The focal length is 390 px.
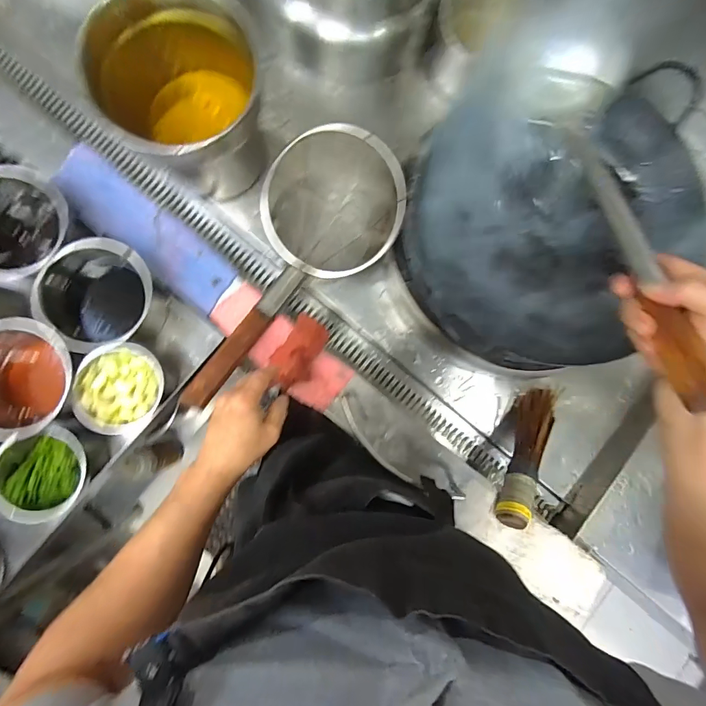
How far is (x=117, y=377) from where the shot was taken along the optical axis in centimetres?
59.0

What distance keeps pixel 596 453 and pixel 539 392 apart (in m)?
0.161

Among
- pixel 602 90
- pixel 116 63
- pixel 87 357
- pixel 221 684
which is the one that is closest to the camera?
pixel 221 684

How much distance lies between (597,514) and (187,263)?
2.709ft

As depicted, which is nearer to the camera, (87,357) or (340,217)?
(87,357)

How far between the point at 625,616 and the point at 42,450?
1.743 m

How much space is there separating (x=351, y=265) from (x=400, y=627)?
560mm

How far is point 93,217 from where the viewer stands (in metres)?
0.648

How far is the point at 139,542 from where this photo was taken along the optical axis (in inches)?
14.67

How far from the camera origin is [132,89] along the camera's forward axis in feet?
2.273

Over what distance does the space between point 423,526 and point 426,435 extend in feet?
0.894

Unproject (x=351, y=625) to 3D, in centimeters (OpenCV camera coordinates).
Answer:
(-0.1, 15.9, 22.9)

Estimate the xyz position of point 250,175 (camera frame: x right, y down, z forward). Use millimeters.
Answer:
(-192, -333, 737)

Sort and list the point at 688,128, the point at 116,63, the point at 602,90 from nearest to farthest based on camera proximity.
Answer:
the point at 602,90
the point at 116,63
the point at 688,128

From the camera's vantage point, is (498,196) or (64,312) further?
(64,312)

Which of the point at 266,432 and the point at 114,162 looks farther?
the point at 114,162

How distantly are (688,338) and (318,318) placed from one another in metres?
0.537

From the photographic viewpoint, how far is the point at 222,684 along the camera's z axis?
0.191 metres

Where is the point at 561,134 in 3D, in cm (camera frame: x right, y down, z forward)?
(27.4, -28.7, 51.5)

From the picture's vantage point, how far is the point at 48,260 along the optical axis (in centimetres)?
57.7

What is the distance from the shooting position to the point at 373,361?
73.9 centimetres

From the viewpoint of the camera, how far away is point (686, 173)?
1.860 ft

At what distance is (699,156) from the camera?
791mm
